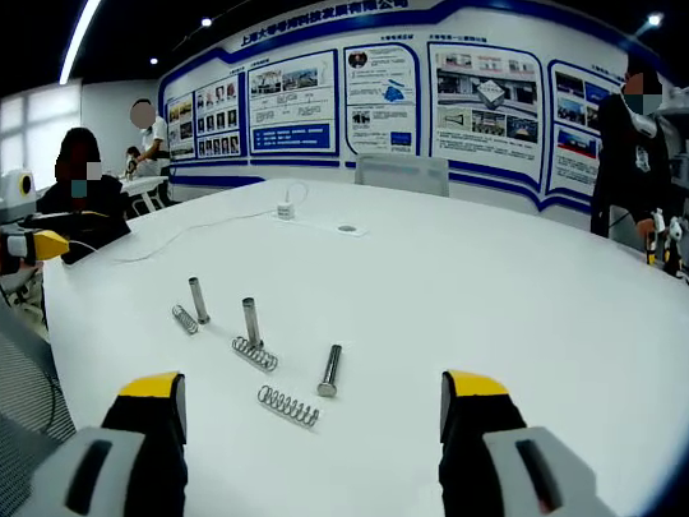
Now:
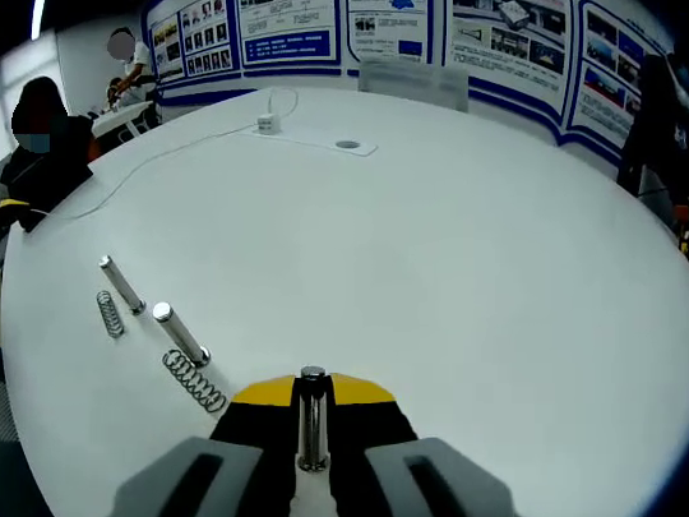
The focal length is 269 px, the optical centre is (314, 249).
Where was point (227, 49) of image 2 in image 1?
[236, 135]
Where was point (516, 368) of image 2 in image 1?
[467, 348]
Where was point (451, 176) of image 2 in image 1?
[424, 247]
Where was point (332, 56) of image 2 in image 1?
[331, 149]
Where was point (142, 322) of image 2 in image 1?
[209, 328]
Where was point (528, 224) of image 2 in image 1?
[483, 271]
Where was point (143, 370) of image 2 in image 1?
[214, 353]
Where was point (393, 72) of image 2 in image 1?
[385, 163]
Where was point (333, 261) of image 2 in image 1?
[341, 296]
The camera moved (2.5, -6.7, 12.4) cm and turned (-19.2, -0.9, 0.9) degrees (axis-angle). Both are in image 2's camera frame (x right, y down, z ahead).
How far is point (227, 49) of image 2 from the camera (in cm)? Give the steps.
Same point in image 1: (236, 135)
Lens distortion: too large to triangulate
Depth ≈ 224.9 cm
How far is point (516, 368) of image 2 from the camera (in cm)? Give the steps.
Same point in image 1: (467, 348)
Lens distortion: too large to triangulate
Depth ≈ 13.9 cm
